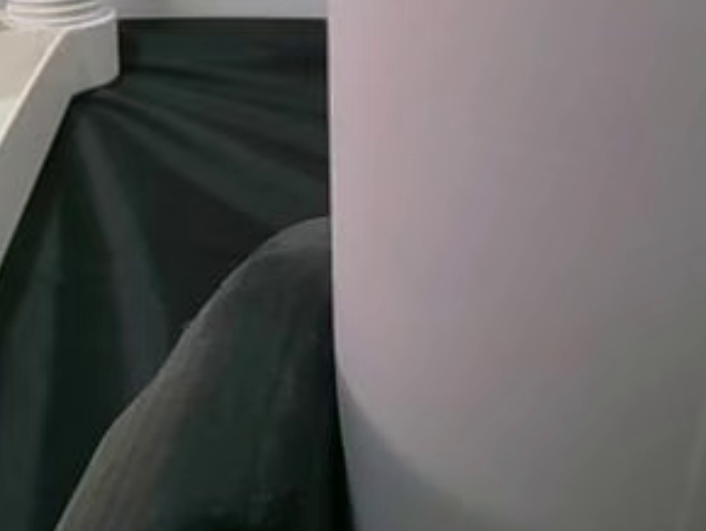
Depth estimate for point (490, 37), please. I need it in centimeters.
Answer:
about 5.2 cm
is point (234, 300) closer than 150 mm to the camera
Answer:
yes
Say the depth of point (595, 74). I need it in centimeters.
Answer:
about 5.0 cm
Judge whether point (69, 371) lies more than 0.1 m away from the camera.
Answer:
yes
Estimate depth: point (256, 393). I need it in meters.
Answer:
about 0.064 m
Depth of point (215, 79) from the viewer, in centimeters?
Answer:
about 56.2 cm
